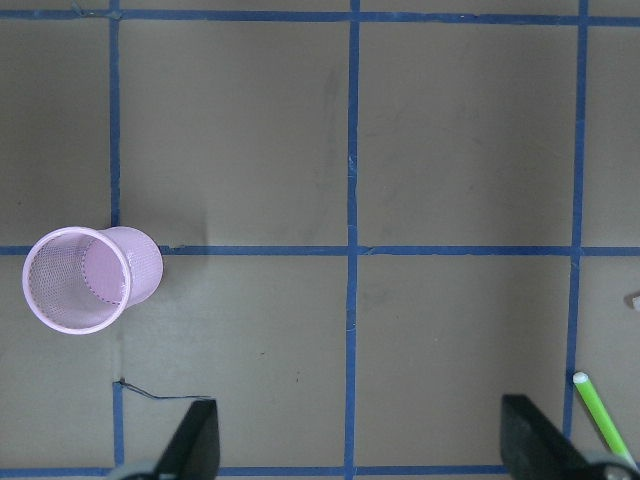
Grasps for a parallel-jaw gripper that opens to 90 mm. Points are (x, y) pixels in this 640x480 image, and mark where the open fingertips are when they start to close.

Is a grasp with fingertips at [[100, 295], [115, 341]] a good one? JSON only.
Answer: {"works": true}

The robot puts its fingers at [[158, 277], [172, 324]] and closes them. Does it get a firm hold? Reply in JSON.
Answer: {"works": false, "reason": "finger_hits_object"}

